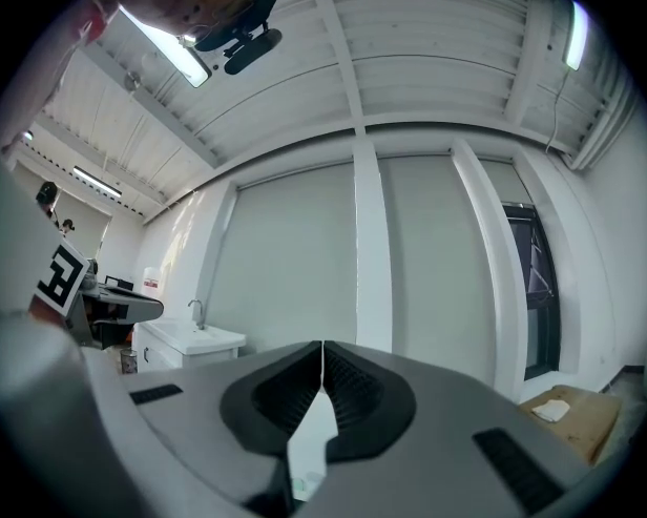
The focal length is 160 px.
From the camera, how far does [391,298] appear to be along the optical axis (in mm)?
873

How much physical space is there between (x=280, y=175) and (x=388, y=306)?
1.703 m

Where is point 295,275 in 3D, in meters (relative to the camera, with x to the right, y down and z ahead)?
(-0.221, 0.134, 1.243)

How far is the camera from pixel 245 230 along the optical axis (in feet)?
5.192

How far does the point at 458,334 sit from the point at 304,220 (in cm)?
147.2

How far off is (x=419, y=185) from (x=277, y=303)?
1.554m

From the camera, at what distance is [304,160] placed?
153.6 cm

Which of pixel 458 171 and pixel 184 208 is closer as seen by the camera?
pixel 458 171

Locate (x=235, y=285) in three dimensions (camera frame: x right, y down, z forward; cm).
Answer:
(-84.0, 24.9, 139.1)

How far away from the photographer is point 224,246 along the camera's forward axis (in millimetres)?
1618

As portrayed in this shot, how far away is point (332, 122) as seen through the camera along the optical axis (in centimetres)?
124.5

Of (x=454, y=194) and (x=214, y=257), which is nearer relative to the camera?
(x=454, y=194)

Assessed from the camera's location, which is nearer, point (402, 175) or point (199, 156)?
point (402, 175)

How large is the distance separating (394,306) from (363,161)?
1.231 meters

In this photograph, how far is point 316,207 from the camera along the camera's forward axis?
4.574 feet

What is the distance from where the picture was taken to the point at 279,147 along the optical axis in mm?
1488

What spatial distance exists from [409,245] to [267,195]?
1502 mm

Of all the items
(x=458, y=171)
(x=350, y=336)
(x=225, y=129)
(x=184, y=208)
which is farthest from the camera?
(x=184, y=208)

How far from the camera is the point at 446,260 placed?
95.9 cm

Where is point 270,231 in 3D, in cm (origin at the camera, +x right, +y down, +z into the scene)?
(-50.7, -26.3, 146.4)

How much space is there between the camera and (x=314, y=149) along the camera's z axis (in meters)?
1.426

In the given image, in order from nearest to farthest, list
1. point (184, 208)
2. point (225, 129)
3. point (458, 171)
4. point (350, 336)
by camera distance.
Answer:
1. point (350, 336)
2. point (458, 171)
3. point (225, 129)
4. point (184, 208)

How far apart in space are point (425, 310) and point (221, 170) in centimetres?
264.1
